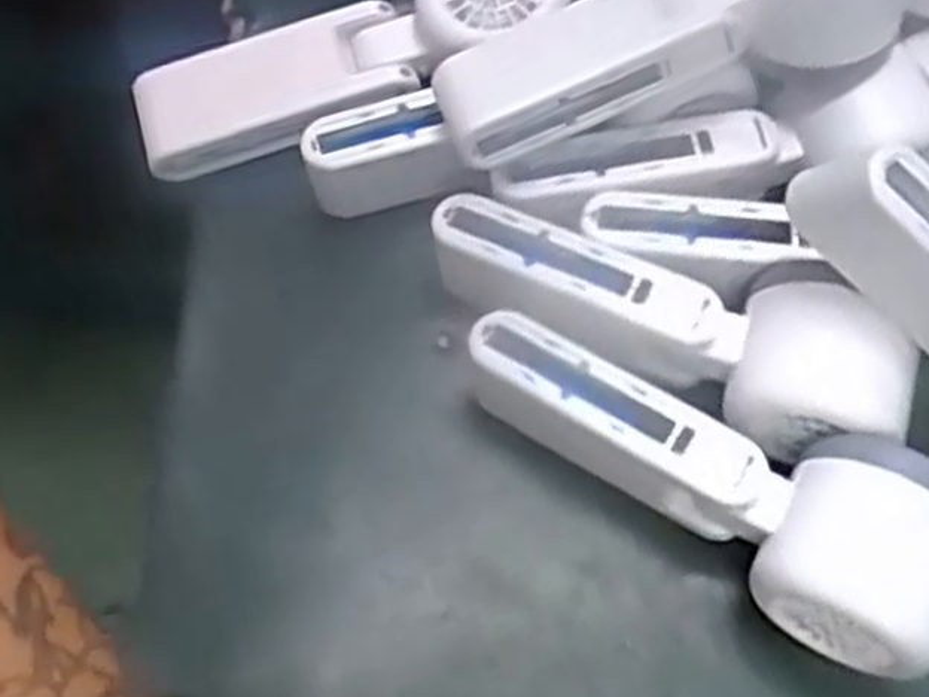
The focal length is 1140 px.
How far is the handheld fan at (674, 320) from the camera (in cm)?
38.6
